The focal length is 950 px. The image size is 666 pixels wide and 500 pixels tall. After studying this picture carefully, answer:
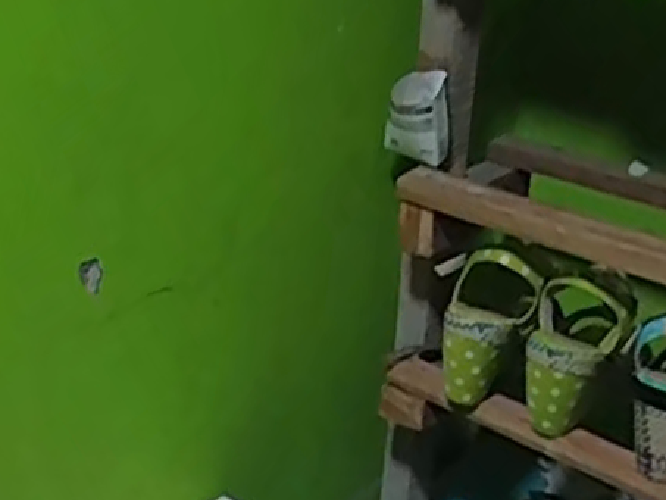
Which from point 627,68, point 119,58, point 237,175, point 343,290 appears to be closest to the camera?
point 119,58

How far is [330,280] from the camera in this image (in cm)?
97.5

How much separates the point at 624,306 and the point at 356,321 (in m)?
0.308

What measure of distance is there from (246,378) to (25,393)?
23.1cm

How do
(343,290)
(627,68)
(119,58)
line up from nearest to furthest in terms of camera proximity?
(119,58)
(343,290)
(627,68)

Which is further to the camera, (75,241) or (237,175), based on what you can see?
(237,175)

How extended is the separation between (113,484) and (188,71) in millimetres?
336

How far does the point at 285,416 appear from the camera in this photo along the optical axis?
95.5 cm

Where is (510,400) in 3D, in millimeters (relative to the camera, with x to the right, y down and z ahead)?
(164, 139, 874)

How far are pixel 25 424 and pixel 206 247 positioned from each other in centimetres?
19.9

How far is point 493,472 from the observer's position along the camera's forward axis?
1.177 metres

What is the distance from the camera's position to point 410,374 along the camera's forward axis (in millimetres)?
918

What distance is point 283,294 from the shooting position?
0.921 m

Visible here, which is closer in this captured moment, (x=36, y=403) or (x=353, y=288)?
(x=36, y=403)

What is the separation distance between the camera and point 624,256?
0.756 meters

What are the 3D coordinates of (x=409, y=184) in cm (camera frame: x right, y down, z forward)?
(6.9, -5.9, 86.2)

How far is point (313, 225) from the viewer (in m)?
0.934

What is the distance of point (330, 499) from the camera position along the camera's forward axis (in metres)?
1.029

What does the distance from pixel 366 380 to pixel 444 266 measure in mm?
216

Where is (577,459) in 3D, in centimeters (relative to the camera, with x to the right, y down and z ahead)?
(21.4, 18.4, 83.0)

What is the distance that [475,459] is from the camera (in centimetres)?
118.3

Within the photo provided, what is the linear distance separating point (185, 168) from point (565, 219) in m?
0.309

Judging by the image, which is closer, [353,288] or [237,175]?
[237,175]
